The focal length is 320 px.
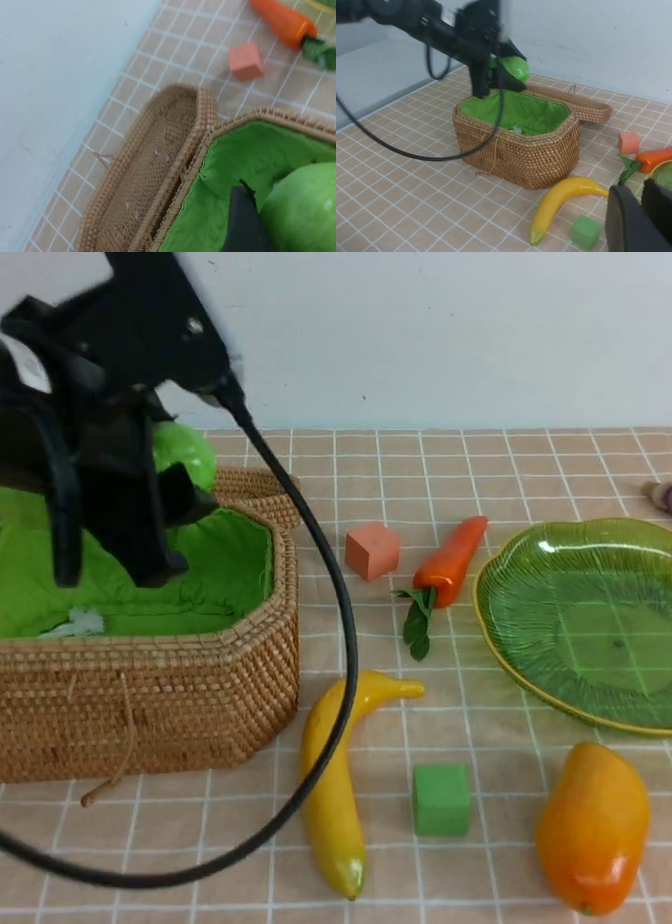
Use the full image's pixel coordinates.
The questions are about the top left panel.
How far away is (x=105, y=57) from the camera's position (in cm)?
58.4

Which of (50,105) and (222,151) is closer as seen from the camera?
(222,151)

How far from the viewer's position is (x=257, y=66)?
15.54 inches

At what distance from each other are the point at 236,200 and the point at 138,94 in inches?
18.22

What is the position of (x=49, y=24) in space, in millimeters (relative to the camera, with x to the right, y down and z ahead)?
(-180, -155, 500)

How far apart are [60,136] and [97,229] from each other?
0.206 meters

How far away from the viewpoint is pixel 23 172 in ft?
1.806

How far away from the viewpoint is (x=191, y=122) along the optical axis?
0.412 meters

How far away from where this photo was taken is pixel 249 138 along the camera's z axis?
283 millimetres

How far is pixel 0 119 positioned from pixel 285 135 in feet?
1.400

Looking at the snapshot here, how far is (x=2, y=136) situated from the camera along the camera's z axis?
50.9cm

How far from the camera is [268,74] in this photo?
1.361ft

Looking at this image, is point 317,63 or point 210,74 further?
point 210,74

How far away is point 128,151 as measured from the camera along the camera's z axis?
0.459m

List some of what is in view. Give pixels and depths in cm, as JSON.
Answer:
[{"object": "gourd", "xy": [333, 210], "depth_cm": 8.2}]

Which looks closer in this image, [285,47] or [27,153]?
[285,47]

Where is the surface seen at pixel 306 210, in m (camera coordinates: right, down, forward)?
(0.038, 0.024, 0.085)

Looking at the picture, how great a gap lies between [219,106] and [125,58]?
24.4 centimetres
